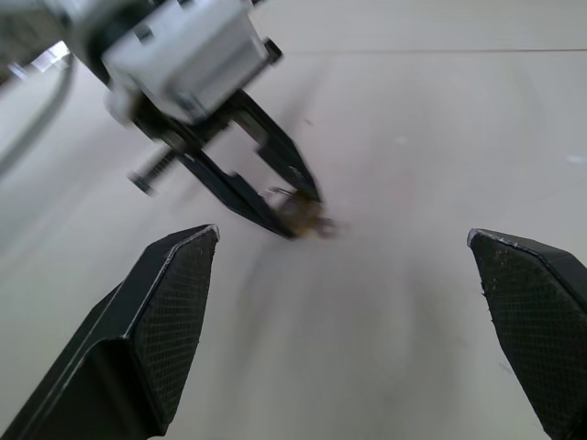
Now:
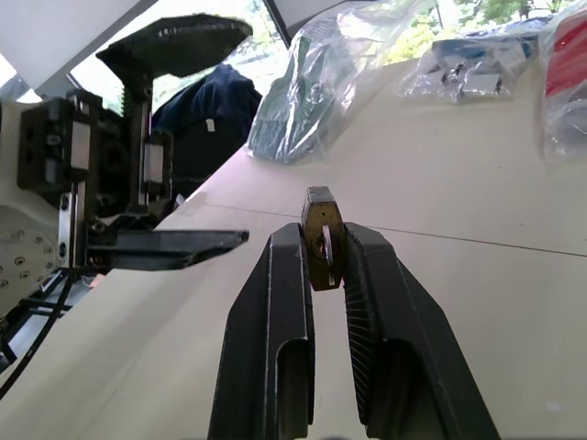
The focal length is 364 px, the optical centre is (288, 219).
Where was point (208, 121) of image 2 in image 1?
out of view
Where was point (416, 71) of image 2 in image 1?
out of view
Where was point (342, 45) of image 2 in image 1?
out of view
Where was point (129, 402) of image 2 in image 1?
out of view
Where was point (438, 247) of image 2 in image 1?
[298, 76]
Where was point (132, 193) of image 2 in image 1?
out of view
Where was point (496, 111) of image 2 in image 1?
out of view
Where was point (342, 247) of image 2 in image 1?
on the gripper
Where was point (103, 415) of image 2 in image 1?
out of view
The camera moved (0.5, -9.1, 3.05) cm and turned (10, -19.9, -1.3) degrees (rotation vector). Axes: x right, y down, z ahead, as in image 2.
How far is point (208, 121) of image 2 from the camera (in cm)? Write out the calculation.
Match in image 1: out of view, so can't triangulate
Depth ≈ 97.0 cm
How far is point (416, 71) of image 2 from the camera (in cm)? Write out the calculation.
Match in image 1: out of view, so can't triangulate
Depth ≈ 48.4 cm
